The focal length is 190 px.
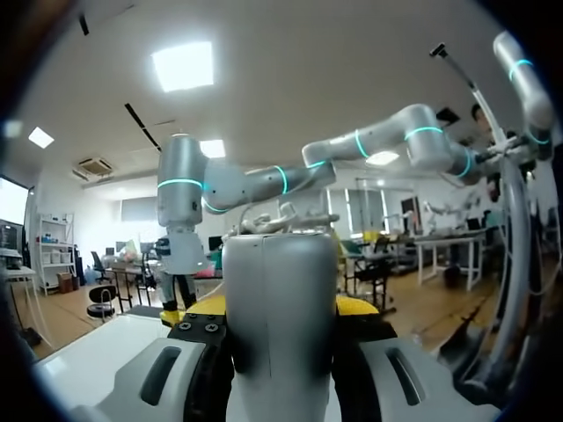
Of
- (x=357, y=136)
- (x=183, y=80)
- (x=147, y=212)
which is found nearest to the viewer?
(x=357, y=136)

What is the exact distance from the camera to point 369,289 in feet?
8.37

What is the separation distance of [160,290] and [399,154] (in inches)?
176.72

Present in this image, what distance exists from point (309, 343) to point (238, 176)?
0.39 meters

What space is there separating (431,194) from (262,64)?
4683mm

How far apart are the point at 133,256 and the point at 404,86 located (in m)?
3.77

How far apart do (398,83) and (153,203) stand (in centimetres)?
561.8

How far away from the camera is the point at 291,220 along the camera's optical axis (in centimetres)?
144.4

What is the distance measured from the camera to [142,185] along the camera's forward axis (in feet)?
11.63

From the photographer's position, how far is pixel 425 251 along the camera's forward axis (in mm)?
3471

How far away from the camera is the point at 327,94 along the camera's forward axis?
1895 millimetres

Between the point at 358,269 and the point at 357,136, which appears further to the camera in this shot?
the point at 358,269

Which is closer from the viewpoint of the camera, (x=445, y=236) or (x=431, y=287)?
(x=431, y=287)

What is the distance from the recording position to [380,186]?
444.3 cm

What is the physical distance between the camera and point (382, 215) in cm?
447.8

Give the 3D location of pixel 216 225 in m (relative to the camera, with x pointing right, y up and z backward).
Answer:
(-1.759, -0.201, -4.534)

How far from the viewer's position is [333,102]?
6.703ft

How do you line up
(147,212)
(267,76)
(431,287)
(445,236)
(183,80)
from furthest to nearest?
(147,212) > (445,236) > (431,287) > (267,76) > (183,80)

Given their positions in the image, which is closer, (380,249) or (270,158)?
(380,249)

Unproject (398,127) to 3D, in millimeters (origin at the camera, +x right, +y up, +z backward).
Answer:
(307, 246, -400)

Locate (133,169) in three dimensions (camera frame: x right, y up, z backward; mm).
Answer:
(-3286, 1045, -2917)

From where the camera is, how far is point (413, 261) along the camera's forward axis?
3534 mm

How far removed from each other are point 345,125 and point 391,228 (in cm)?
311.9
